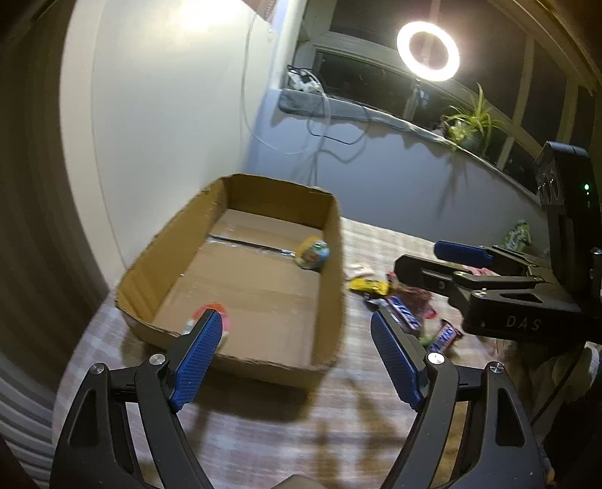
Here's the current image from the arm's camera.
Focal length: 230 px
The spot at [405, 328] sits 21.8 cm from the camera.
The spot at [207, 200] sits 28.4 cm from the camera.
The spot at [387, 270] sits 31.6 cm from the camera.
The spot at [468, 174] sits 65.4 cm from the camera.
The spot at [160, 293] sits 19.7 cm from the camera.
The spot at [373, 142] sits 66.2 cm from the camera.
